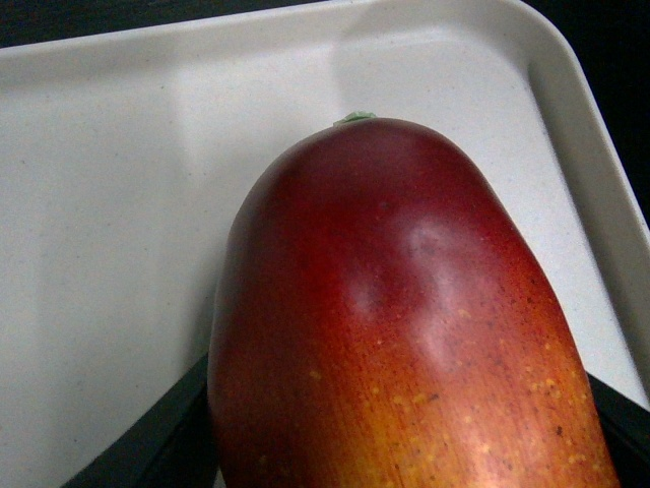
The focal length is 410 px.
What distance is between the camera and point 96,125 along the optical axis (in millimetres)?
116

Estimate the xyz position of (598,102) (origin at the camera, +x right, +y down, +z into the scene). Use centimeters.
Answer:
(8.1, -4.7, 12.5)

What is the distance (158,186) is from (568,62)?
0.126 metres

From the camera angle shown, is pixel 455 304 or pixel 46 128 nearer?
pixel 455 304

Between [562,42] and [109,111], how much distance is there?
5.32 inches

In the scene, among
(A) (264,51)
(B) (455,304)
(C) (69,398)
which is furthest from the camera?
(A) (264,51)

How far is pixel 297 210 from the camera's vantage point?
0.068m

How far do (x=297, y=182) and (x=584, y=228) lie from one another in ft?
0.299

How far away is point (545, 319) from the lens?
2.52 inches

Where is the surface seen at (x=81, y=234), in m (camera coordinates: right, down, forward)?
(-0.069, -0.005, 0.111)

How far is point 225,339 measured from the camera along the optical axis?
0.253 feet

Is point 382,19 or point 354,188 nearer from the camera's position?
point 354,188

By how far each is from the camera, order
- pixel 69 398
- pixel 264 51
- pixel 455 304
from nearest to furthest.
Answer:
1. pixel 455 304
2. pixel 69 398
3. pixel 264 51

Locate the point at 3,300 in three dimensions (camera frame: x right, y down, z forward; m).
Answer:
(-0.080, 0.012, 0.099)

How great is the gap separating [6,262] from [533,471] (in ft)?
0.401

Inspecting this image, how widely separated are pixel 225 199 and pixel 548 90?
0.343ft

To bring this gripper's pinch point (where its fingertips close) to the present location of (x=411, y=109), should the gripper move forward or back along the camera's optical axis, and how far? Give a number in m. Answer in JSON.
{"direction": "forward", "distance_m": 0.026}

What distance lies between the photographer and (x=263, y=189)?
0.250 feet

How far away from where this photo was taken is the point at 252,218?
0.241 feet

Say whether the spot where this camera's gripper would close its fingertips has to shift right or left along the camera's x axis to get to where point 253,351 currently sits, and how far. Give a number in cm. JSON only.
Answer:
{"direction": "left", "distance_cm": 2.1}

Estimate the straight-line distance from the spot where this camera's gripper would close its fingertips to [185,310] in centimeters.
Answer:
4.9

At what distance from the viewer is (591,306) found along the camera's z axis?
114 millimetres

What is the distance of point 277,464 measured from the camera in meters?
0.060

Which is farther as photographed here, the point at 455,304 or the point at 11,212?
the point at 11,212

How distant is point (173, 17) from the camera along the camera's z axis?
0.400ft

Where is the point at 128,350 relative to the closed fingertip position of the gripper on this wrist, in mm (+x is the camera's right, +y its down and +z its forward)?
(-62, 2, 5)

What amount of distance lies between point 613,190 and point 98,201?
0.145 meters
